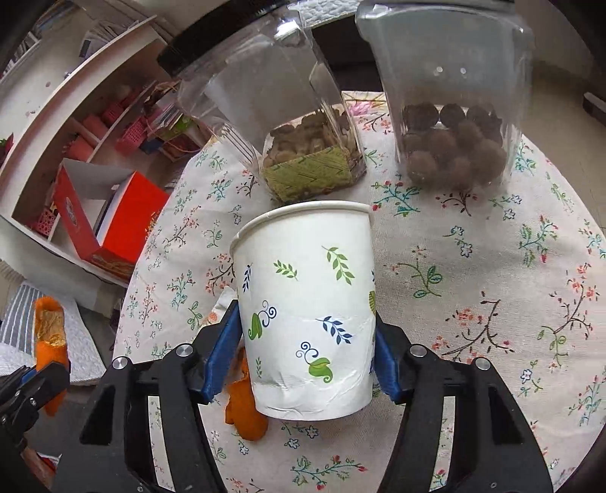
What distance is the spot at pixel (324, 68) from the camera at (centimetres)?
11.3
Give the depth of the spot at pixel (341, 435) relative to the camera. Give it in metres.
0.110
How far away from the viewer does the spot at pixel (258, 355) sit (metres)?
0.080
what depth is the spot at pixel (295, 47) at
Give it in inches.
3.6
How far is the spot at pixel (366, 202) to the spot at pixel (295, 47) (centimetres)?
12.0
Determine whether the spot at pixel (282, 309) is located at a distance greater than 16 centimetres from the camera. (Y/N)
N
